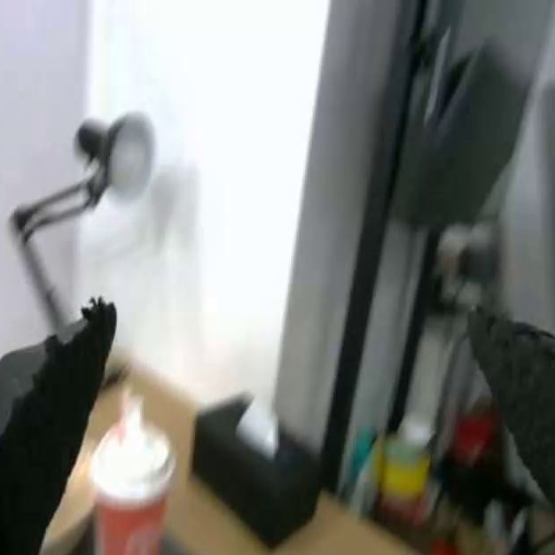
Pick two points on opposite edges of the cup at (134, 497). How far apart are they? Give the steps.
Actual span ≈ 7.3 cm
Edges: (94, 497), (167, 497)
Span in the image = 167 - 94 = 73 px
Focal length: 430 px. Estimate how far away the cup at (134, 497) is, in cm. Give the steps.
Depth = focal length × actual span / span in the image = 430 × 7.3 / 73 = 43.0 cm
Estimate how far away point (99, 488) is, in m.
0.44
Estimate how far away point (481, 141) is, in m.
0.87
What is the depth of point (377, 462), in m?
0.97
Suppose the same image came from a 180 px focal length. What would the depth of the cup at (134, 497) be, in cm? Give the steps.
Depth = focal length × actual span / span in the image = 180 × 7.3 / 73 = 18.0 cm
